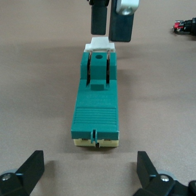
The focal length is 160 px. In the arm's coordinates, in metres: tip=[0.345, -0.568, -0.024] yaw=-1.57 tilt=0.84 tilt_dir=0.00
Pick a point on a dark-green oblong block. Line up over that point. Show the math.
Dark-green oblong block: at (96, 103)
Going straight down, the gripper lands at: (90, 160)
Offset right in the picture ≈ 0.007 m
Offset up in the picture ≈ 0.042 m
Picture right, in the arm's axes = (cos(yaw), sin(yaw)) = (cos(-1.57), sin(-1.57)) = (0.001, -1.000)
Picture up, in the arm's axes = (-sin(yaw), cos(yaw)) = (1.000, 0.001)
Move = offset right × picture right + offset up × picture up = 0.007 × (0.001, -1.000) + 0.042 × (1.000, 0.001) = (0.042, -0.007) m
New position = tip + move = (0.345, -0.568) + (0.042, -0.007) = (0.387, -0.575) m
Distance to move = √(0.042² + (-0.007)²) = 0.043 m
Lined up before the move (within 0.02 m)? 0.043 ≥ 0.02, so no
